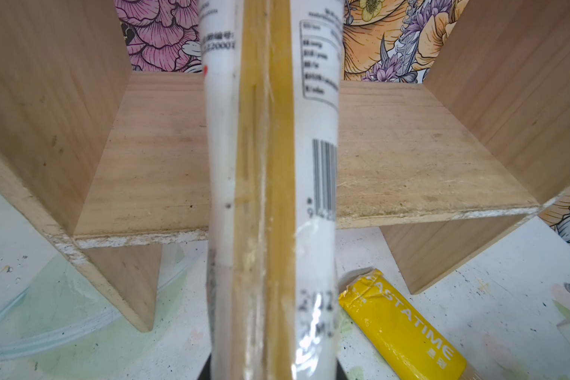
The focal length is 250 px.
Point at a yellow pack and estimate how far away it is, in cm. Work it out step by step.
Pixel: (424, 359)
Opposite edges: (382, 356), (423, 318)
Size in the image = sqrt((423 - 382)**2 + (356 - 318)**2) = 56 px
Real size ~ 7.3 cm
Distance from the camera = focal length * real size / size in the image = 250 * 7.3 / 56 = 32.6 cm
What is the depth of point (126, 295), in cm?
24.0
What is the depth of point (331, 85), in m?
0.075
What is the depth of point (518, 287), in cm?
42.1
